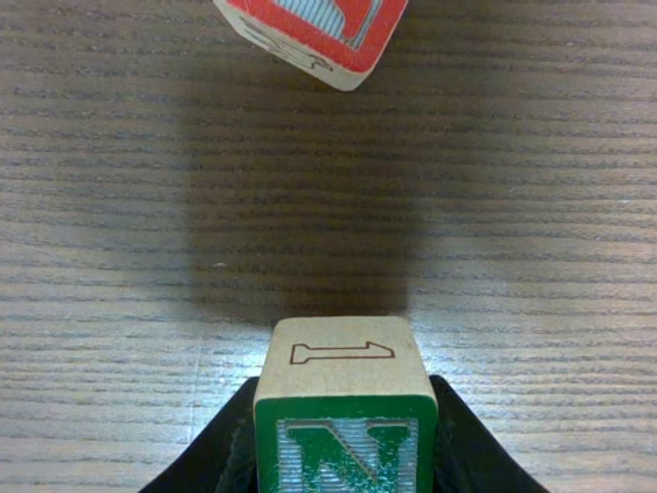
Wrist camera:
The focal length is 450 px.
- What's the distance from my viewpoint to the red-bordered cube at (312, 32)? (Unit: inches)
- 2.7 inches
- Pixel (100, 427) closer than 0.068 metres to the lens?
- No
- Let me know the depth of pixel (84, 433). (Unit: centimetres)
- 11.9 centimetres
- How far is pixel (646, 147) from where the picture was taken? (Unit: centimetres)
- 10.6 centimetres
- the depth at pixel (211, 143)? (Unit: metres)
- 0.102 metres
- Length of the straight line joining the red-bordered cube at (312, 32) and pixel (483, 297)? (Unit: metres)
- 0.077 metres
